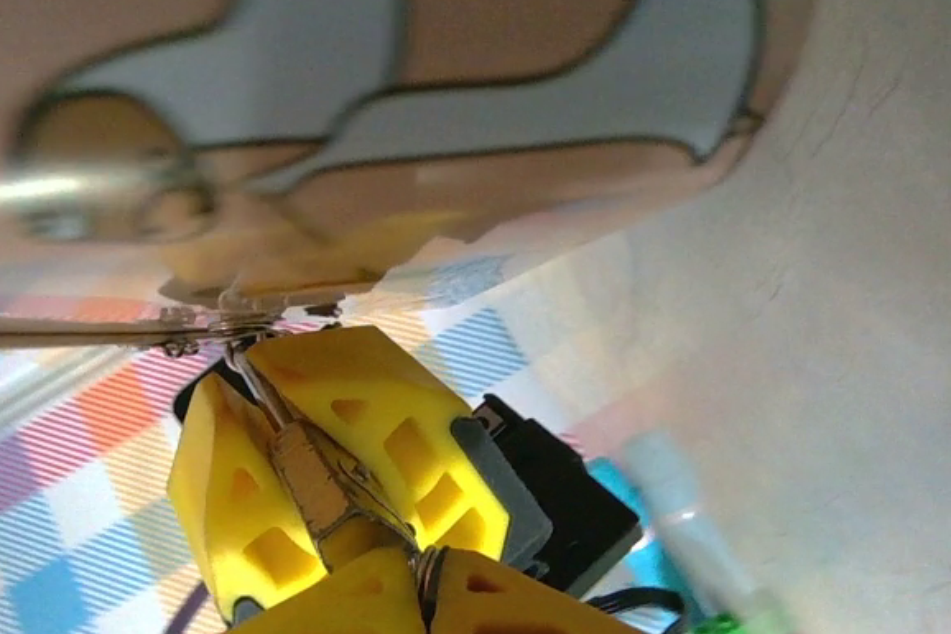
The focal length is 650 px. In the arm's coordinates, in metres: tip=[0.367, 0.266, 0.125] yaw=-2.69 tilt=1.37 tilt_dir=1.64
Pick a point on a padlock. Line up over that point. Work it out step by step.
Padlock: pixel (315, 476)
Going straight down, the gripper lands: right of the picture
Gap right in the picture: about -0.021 m
Gap up in the picture: about -0.009 m
Picture right, in the arm's axes = (cos(yaw), sin(yaw)) = (cos(-2.69), sin(-2.69)) = (-0.900, -0.436)
Picture up, in the arm's axes = (-sin(yaw), cos(yaw)) = (0.436, -0.900)
Move = gap right * picture right + gap up * picture up = -0.021 * (-0.900, -0.436) + (-0.009) * (0.436, -0.900) = (0.015, 0.017) m
Goal = tip + move = (0.367, 0.266) + (0.015, 0.017) = (0.382, 0.283) m
Distance to move = sqrt(0.015^2 + 0.017^2) = 0.023 m
Lined up before moving (within 0.02 m)? 0.023 >= 0.02, so no
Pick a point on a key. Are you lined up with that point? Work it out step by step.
Key: pixel (426, 570)
Going straight down, the gripper lands: right of the picture
Gap right in the picture: about -0.005 m
Gap up in the picture: about 0.009 m
Picture right, in the arm's axes = (cos(yaw), sin(yaw)) = (cos(-2.69), sin(-2.69)) = (-0.900, -0.436)
Picture up, in the arm's axes = (-sin(yaw), cos(yaw)) = (0.436, -0.900)
Move = gap right * picture right + gap up * picture up = -0.005 * (-0.900, -0.436) + 0.009 * (0.436, -0.900) = (0.008, -0.006) m
Goal = tip + move = (0.367, 0.266) + (0.008, -0.006) = (0.375, 0.260) m
Distance to move = sqrt(0.008^2 + (-0.006)^2) = 0.010 m
Lined up (within 0.02 m)? 0.010 < 0.02, so yes
